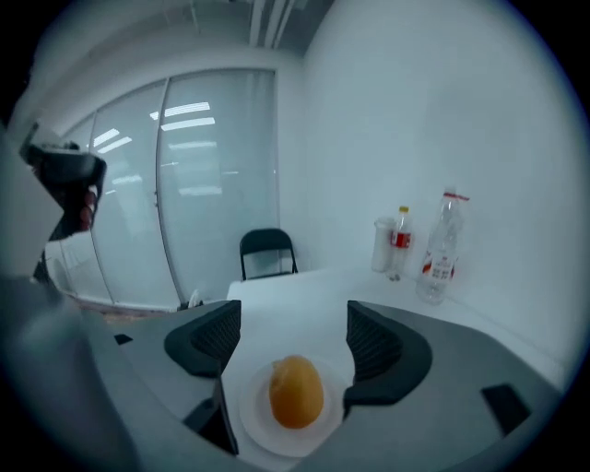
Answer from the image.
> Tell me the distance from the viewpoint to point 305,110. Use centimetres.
108.4 centimetres.
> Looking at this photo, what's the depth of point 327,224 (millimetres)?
962 millimetres.
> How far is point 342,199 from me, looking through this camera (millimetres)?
776 millimetres.
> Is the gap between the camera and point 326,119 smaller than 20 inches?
No.
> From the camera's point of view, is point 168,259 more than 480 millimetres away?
Yes.
